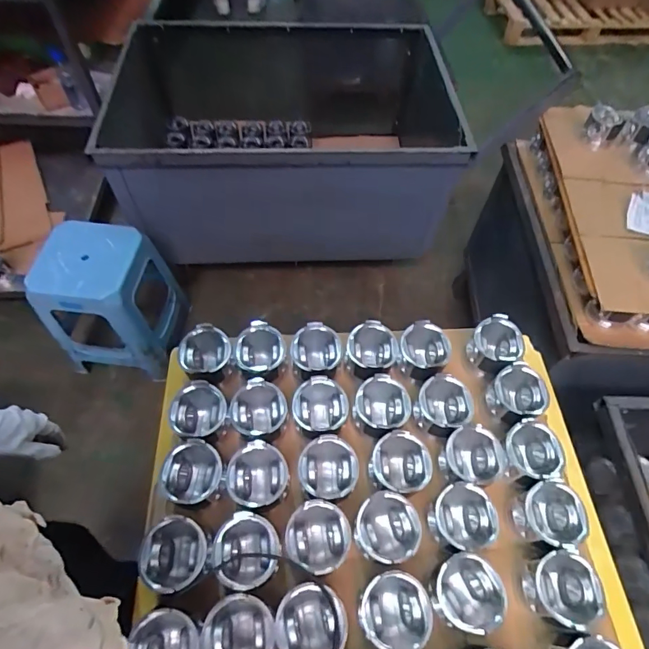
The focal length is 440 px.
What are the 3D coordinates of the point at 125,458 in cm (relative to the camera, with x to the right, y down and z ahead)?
(-63.4, 42.9, 140.4)

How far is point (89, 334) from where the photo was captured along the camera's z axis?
1.55 meters

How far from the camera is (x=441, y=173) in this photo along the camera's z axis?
1312mm

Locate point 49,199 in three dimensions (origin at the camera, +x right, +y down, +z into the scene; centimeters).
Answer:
(-100.6, -45.6, 160.7)

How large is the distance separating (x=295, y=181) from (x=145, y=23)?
795 mm

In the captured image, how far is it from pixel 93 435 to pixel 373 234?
1143 mm

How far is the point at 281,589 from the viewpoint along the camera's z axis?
566mm

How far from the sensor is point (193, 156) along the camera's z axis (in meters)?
1.19

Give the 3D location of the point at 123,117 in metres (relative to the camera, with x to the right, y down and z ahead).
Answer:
(-0.679, -0.700, 1.486)

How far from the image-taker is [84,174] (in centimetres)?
164.0

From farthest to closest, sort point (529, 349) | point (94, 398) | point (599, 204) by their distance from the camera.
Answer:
point (94, 398)
point (599, 204)
point (529, 349)

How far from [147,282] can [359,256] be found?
0.74 m

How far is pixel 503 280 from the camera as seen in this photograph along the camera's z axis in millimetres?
1802

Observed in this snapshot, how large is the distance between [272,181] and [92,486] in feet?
3.55

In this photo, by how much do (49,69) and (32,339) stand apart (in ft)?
3.13

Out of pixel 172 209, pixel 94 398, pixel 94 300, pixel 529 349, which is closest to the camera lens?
pixel 529 349

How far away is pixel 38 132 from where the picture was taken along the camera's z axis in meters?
1.69

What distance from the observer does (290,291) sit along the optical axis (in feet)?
6.28

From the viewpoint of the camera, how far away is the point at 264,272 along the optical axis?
6.129 ft

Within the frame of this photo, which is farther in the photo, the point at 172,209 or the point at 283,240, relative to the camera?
the point at 283,240

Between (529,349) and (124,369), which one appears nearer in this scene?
(529,349)

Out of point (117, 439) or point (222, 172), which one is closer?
point (222, 172)

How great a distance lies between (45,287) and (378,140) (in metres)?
1.45
